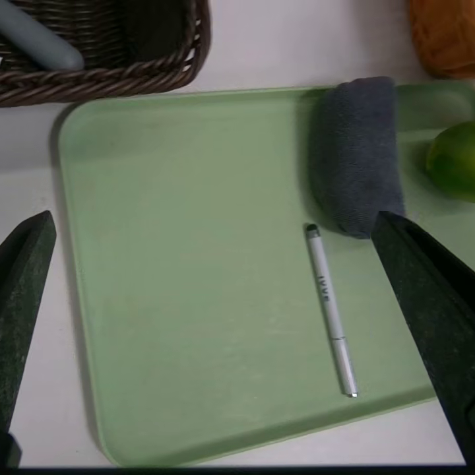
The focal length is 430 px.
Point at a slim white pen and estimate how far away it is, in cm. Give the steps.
Pixel: (313, 235)
Edges: (310, 224), (352, 396)
Apparent span = sqrt((352 - 310)**2 + (396 - 224)**2) = 177 px
Real span ~ 13.9 cm
Depth = focal length * real span / apparent span = 430 * 13.9 / 177 = 33.8 cm
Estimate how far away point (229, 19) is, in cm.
36.1
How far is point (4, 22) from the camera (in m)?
0.29
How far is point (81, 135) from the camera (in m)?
0.32
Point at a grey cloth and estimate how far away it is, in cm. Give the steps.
Pixel: (354, 175)
Edges: (348, 82), (360, 238)
Apparent span = sqrt((360 - 348)**2 + (238 - 82)**2) = 156 px
Real span ~ 11.9 cm
Depth = focal length * real span / apparent span = 430 * 11.9 / 156 = 32.8 cm
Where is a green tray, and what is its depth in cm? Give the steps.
Pixel: (190, 203)
Edges: (219, 93), (270, 442)
Apparent span = sqrt((270 - 219)**2 + (442 - 93)**2) = 353 px
Real span ~ 27.4 cm
Depth = focal length * real span / apparent span = 430 * 27.4 / 353 = 33.4 cm
